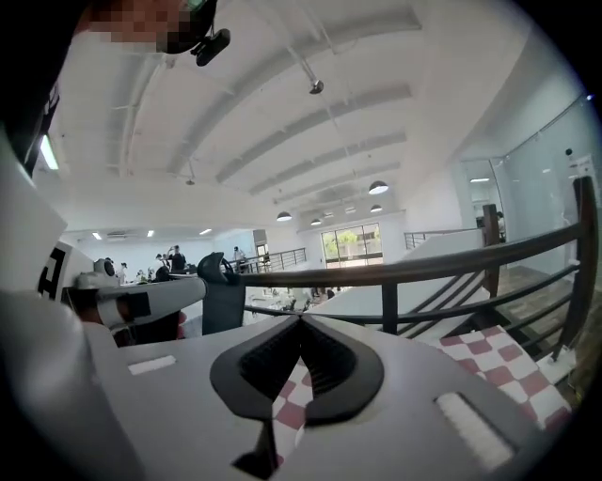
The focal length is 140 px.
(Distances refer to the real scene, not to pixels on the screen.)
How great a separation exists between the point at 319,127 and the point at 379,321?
3556 millimetres

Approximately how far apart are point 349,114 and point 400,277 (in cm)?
333.2

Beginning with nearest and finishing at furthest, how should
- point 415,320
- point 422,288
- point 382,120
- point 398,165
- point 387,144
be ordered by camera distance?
point 415,320 < point 422,288 < point 382,120 < point 387,144 < point 398,165

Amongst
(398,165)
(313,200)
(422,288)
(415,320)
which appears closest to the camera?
(415,320)

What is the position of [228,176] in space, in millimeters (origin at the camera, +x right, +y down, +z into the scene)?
(-2132, -1969, 3650)

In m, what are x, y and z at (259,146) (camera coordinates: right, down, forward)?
(-1.028, -2.379, 2.992)

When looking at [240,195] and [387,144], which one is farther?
[240,195]

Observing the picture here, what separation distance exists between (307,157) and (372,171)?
7.742ft

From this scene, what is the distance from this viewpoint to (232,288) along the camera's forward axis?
642mm

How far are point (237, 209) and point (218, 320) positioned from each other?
476.1 cm

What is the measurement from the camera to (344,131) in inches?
109.27

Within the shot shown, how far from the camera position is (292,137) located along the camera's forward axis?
8.772 ft

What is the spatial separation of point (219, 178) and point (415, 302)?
5.36 m

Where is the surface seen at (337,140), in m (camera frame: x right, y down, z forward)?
(0.915, -2.644, 3.116)

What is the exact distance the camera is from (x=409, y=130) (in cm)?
242.2

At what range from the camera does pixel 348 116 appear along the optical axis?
227.5cm

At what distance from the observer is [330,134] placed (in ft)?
9.48

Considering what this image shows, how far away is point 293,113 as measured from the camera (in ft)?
7.20

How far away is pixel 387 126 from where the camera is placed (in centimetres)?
252.6

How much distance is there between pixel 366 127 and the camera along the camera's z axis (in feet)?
8.58

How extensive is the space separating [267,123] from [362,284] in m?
3.31

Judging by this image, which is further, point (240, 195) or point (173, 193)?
point (240, 195)
